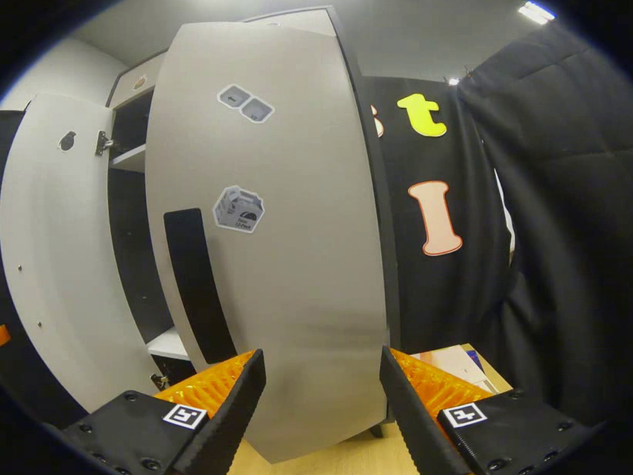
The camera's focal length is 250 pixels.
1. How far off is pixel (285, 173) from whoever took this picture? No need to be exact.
Somewhere near 0.27 m.
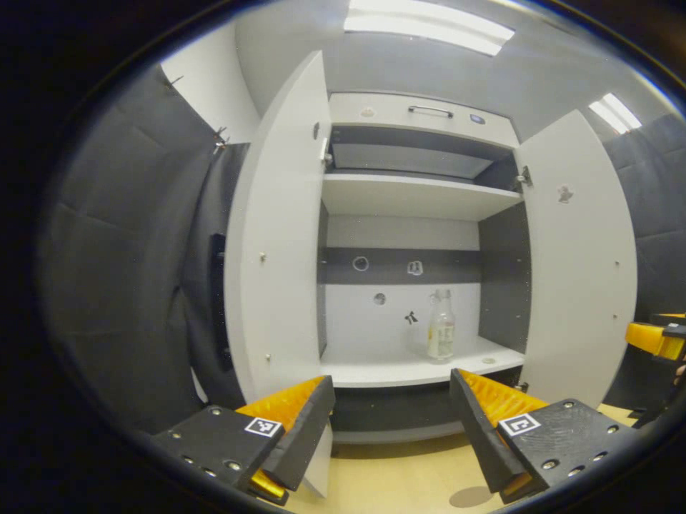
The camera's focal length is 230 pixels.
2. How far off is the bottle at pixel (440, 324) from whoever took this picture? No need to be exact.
Somewhere near 0.46 m.
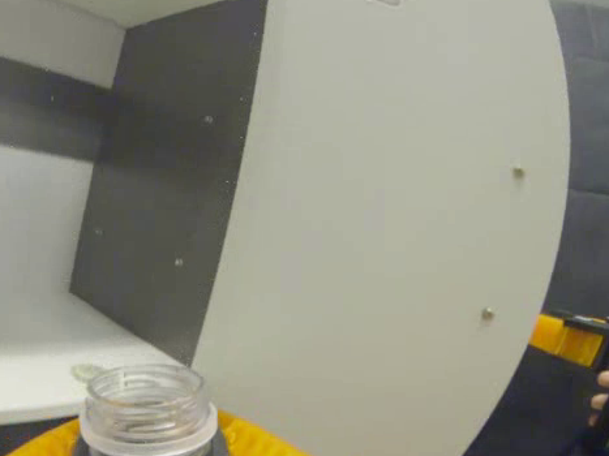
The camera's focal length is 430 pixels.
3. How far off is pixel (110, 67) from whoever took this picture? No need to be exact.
Somewhere near 0.49 m.
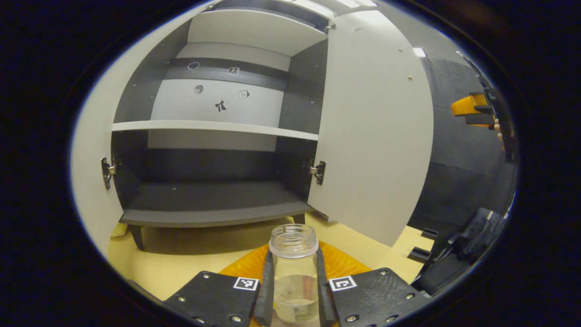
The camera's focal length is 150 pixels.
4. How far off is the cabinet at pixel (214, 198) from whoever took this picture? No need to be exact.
Somewhere near 0.34 m.
